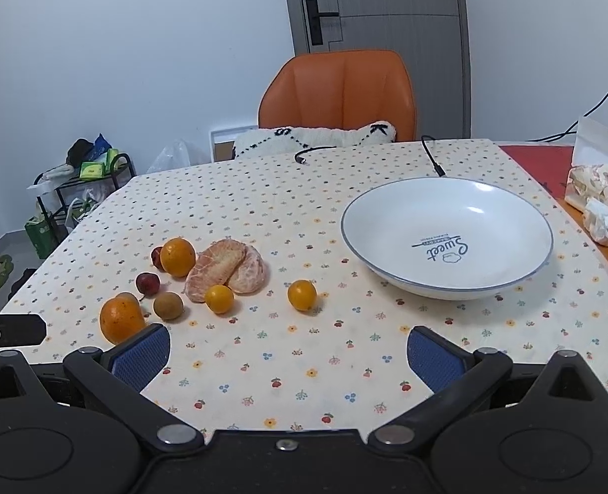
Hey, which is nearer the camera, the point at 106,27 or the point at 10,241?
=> The point at 106,27.
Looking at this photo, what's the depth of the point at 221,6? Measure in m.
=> 1.51 meters.
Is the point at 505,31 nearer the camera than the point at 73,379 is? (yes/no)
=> No.
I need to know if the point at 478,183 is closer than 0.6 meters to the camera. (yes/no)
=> Yes.
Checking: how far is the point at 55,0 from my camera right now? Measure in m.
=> 1.40 meters.
